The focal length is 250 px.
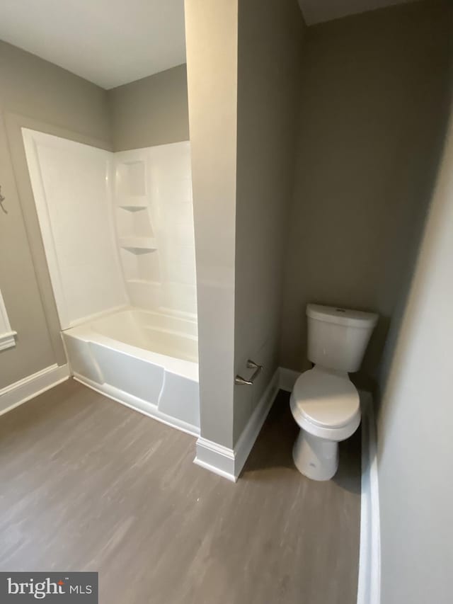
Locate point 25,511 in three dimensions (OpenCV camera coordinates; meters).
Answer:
(-0.96, 1.00, 1.17)

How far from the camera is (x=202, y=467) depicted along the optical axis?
1.38 m

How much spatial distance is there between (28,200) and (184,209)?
109cm

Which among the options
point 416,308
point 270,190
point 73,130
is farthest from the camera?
point 73,130

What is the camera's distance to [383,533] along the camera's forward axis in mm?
922

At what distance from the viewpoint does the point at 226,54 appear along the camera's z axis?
761 mm

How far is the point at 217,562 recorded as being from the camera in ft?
3.28

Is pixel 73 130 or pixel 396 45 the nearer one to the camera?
pixel 396 45

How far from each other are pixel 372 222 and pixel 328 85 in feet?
2.62

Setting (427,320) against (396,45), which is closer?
(427,320)

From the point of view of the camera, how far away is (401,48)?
3.94ft

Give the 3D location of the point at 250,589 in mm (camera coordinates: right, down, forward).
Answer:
(89, 1081, 927)

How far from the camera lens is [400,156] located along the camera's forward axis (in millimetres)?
1308

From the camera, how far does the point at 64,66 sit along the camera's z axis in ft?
5.80

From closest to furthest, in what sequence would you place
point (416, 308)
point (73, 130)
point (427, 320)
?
1. point (427, 320)
2. point (416, 308)
3. point (73, 130)

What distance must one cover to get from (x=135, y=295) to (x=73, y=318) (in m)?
0.60

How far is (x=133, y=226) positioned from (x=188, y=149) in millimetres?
875

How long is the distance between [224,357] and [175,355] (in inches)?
50.6

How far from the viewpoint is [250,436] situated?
1.47m

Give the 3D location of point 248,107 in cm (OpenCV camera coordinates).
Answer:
(8, -69, 88)

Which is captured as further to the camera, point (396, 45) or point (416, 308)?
point (396, 45)

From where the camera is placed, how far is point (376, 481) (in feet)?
3.76

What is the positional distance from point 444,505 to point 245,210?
1002 millimetres
